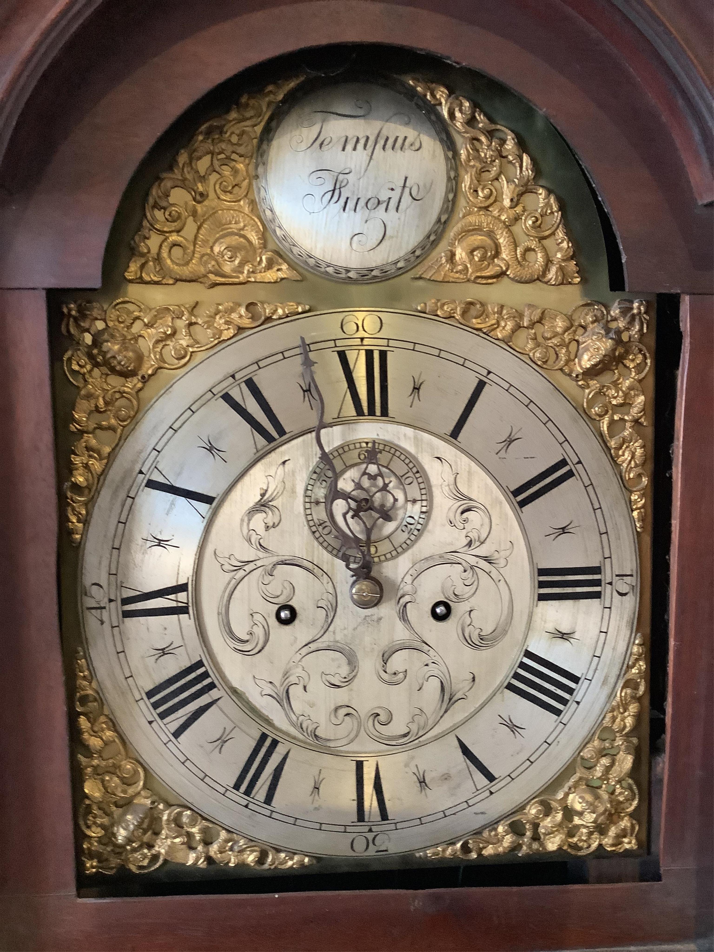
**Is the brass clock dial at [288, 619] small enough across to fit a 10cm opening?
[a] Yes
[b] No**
b

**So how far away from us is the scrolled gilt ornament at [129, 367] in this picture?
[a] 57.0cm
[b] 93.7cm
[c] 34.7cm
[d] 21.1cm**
a

